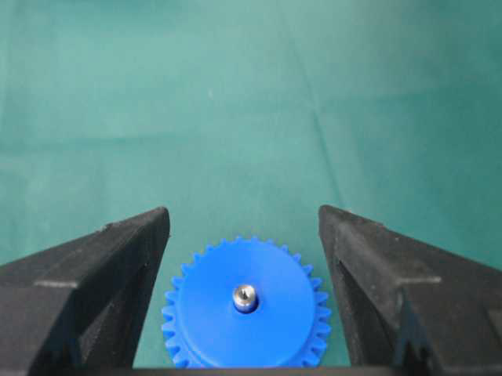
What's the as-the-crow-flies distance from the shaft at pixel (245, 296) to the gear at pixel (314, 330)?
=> About 3.7 cm
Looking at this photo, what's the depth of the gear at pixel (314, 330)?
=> About 24.6 cm
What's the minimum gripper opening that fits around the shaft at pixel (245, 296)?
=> About 1.2 cm
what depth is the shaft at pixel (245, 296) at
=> About 24.5 cm
